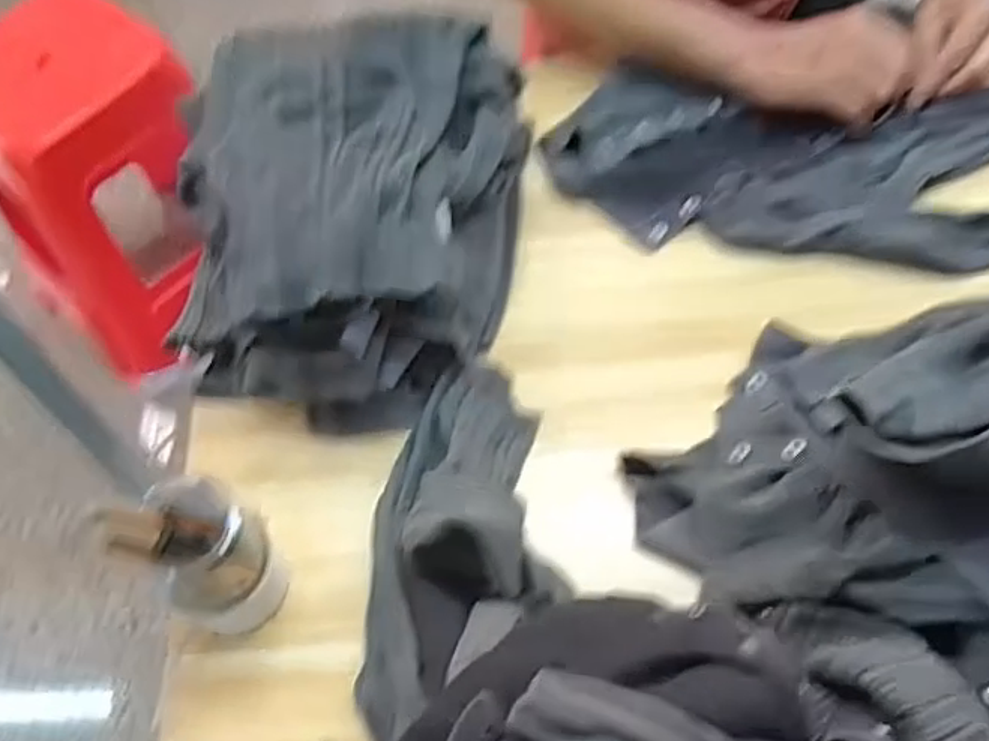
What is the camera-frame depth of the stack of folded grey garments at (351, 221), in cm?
70.6
